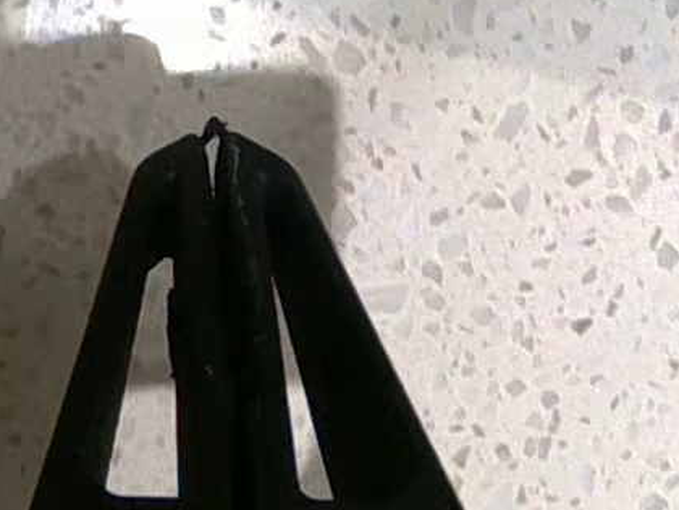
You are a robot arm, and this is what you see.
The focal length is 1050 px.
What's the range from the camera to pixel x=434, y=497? roughly 8.9cm
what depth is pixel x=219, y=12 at roughly 16.9cm
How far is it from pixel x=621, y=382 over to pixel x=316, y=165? roughly 7.4cm
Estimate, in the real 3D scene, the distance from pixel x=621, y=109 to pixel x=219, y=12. roughly 7.3cm
